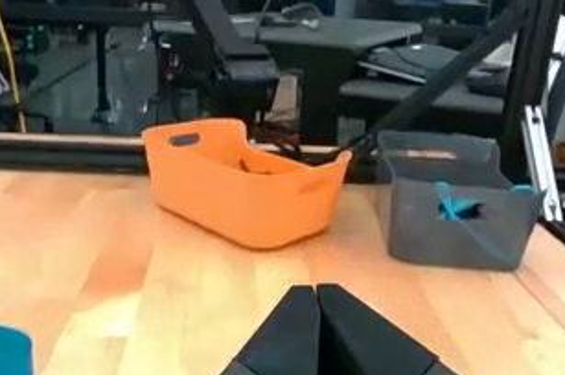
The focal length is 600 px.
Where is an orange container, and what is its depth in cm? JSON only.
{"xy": [253, 195], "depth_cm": 52.7}
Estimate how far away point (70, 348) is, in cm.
40.0
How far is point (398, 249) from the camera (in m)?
0.553
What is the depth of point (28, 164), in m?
0.743
